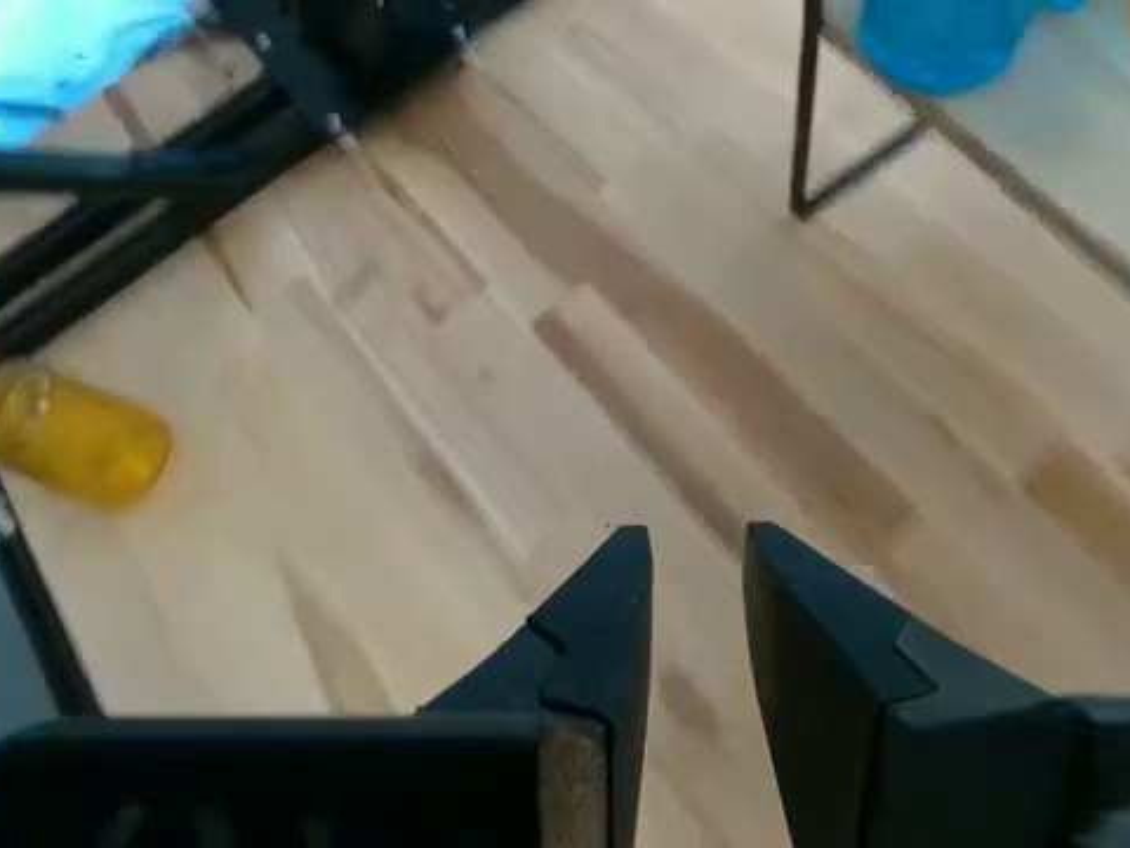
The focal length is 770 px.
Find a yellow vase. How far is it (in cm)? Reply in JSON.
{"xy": [41, 425], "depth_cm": 39.6}
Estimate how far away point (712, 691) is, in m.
0.374
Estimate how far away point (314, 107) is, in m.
0.519
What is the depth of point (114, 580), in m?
0.444
